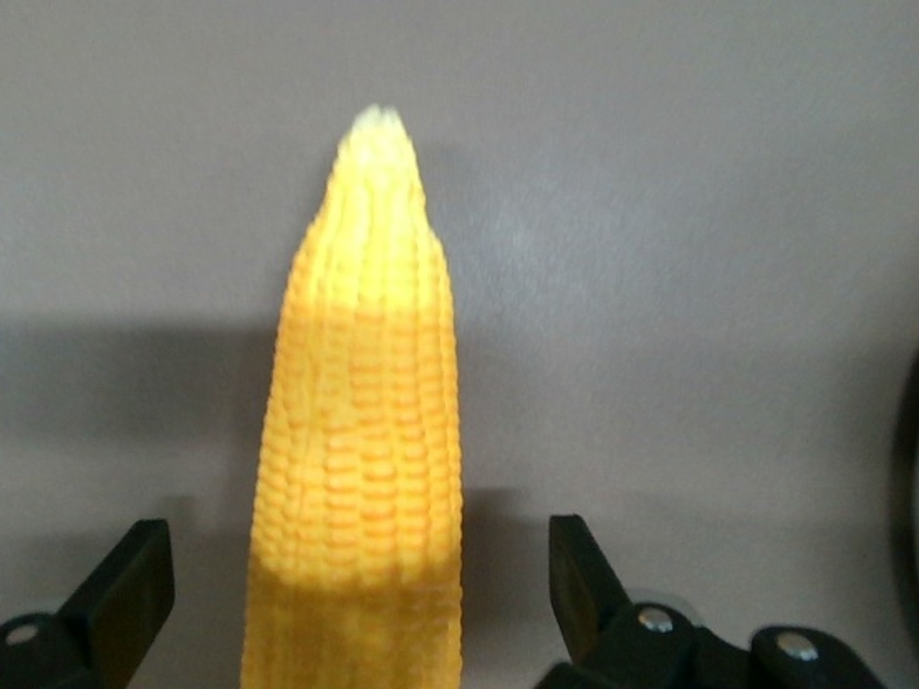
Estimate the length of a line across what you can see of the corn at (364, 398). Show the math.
Actual span ≈ 4.2 cm
Edges: (270, 397), (455, 399)
Span in pixels = √((455 - 270)² + (399 - 397)²) = 185 px
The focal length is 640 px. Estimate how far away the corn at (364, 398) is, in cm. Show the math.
Depth = focal length × actual span / span in pixels = 640 × 4.2 / 185 = 14.5 cm
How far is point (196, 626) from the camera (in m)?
0.162
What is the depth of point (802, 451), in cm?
17.2
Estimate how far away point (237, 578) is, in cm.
16.3
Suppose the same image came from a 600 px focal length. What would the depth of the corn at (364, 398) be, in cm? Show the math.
Depth = focal length × actual span / span in pixels = 600 × 4.2 / 185 = 13.6 cm
